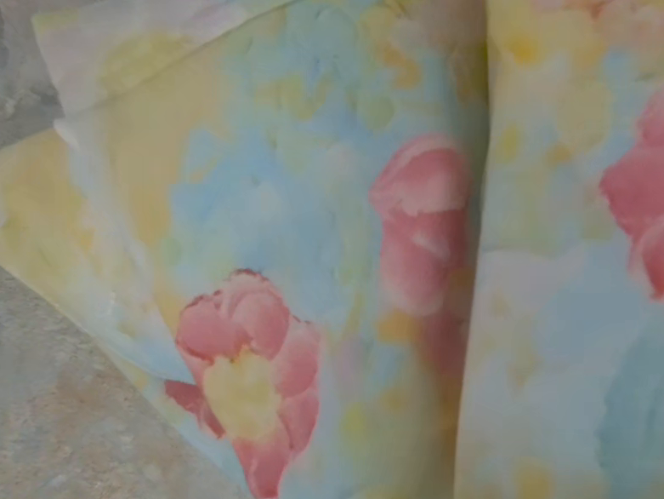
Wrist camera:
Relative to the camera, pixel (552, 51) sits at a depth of 4 in.
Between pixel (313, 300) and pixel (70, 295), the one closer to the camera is pixel (313, 300).
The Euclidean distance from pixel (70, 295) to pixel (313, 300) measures 3 in.
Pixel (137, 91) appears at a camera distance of 6 in.
